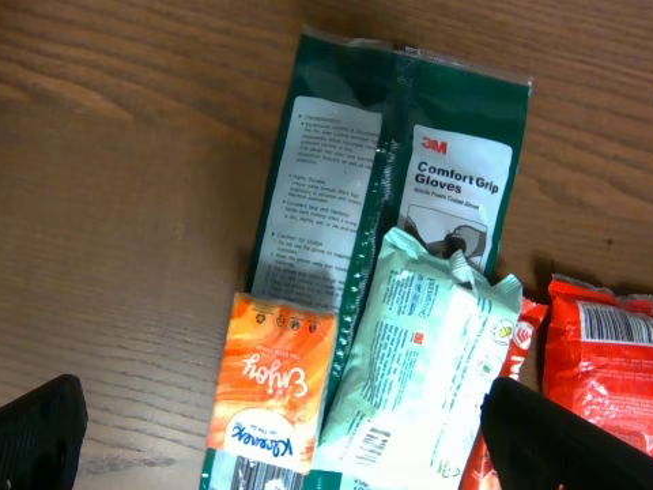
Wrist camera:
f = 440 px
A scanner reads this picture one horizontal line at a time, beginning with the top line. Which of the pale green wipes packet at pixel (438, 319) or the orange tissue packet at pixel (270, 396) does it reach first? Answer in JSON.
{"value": "the pale green wipes packet"}
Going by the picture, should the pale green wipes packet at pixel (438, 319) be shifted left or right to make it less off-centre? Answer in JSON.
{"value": "left"}
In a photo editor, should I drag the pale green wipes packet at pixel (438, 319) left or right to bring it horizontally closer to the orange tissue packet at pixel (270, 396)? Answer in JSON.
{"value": "left"}
